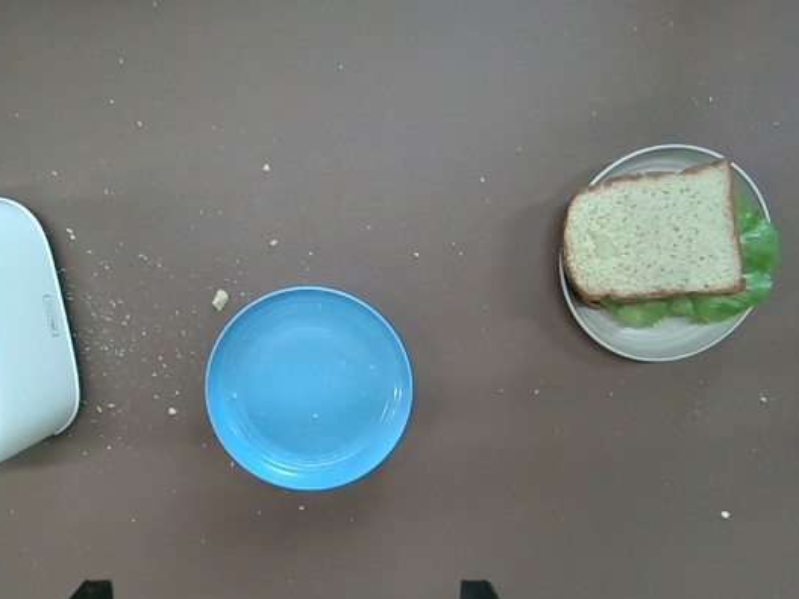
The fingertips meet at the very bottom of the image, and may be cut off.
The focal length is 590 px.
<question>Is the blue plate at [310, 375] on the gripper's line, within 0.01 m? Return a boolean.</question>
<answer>false</answer>
